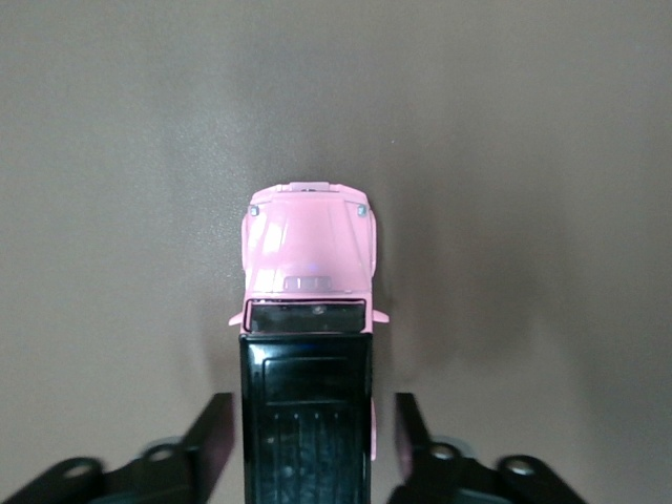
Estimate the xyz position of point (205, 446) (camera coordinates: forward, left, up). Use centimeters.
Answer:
(12.7, 4.2, -6.0)

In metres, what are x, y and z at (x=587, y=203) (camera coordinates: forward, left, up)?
(0.176, -0.108, 0.023)

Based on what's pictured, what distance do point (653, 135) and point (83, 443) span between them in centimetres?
28.5

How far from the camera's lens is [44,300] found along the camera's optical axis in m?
0.174

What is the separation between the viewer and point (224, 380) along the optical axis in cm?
17.9

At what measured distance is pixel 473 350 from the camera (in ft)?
0.593

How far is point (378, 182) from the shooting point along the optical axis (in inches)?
6.82

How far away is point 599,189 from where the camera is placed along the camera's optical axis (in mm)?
176

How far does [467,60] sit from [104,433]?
0.227 meters

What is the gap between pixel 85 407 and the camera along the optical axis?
179 millimetres

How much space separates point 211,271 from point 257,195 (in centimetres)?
4.6

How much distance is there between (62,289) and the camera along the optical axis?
0.174m

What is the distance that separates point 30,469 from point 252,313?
0.141 meters

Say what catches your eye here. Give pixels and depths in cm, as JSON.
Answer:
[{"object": "jeep", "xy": [307, 253], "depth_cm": 14.1}]

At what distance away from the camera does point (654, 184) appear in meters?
0.176
